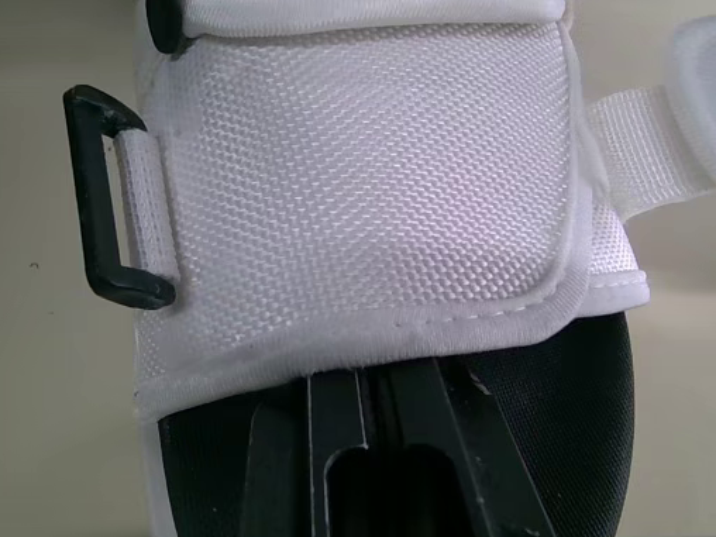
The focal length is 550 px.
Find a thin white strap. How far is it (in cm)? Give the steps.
Location: (656, 172)
Opposite edges: (630, 91), (667, 203)
Size in the image = sqrt((667 - 630)^2 + (203 - 91)^2) = 118 px
Real size: about 2.3 cm
Distance = focal length * real size / size in the image = 550 * 2.3 / 118 = 10.7 cm
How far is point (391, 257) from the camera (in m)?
0.074
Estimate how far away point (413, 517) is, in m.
0.061
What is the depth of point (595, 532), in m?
0.085
